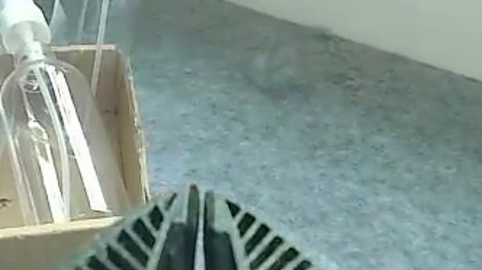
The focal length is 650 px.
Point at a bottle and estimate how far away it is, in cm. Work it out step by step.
Location: (63, 160)
Edges: (1, 111), (88, 89)
Size in the image = √((88 - 1)² + (111 - 89)²) = 90 px
Physical size ≈ 4.2 cm
Depth = focal length × physical size / size in the image = 650 × 4.2 / 90 = 30.3 cm
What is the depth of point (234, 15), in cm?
51.6
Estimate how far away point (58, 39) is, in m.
0.336
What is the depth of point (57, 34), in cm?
33.4
